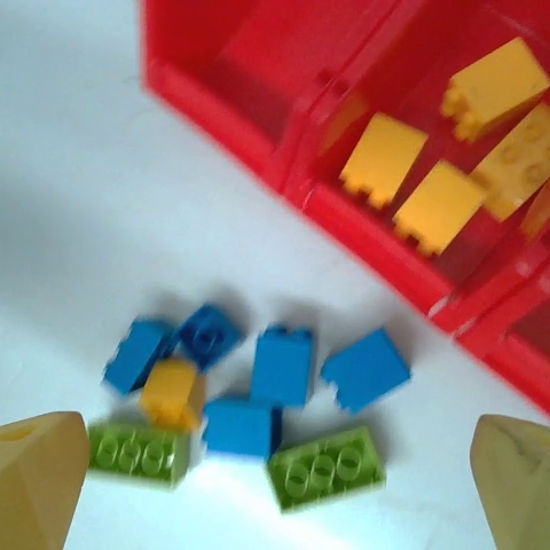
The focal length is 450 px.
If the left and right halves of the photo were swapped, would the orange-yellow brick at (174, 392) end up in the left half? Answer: no
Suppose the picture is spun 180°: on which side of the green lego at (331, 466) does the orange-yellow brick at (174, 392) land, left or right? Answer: right
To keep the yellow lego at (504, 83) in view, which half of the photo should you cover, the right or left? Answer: left
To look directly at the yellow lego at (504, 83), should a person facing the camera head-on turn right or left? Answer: left
